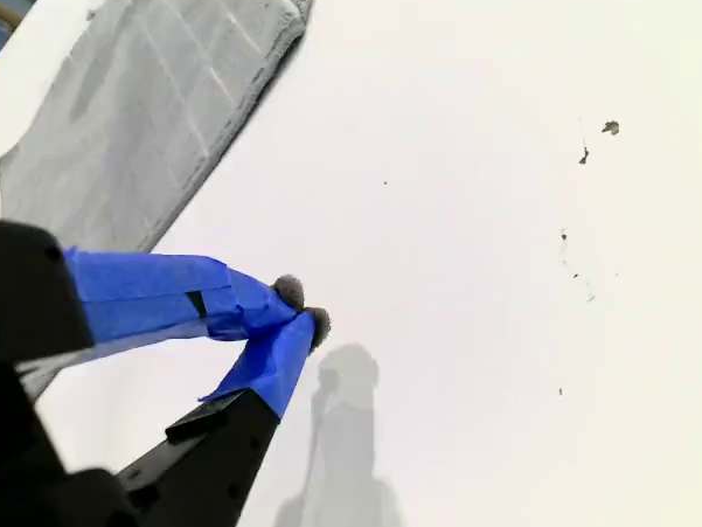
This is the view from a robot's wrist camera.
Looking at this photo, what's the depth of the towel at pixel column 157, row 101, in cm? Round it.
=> Around 31cm.
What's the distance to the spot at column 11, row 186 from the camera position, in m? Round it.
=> Somewhere near 0.44m.
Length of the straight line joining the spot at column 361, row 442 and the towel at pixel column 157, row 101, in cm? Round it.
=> It's about 24cm.
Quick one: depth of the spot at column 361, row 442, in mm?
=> Roughly 145mm from the viewpoint.
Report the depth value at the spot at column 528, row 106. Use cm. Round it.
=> Around 14cm.
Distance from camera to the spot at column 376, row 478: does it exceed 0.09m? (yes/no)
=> yes
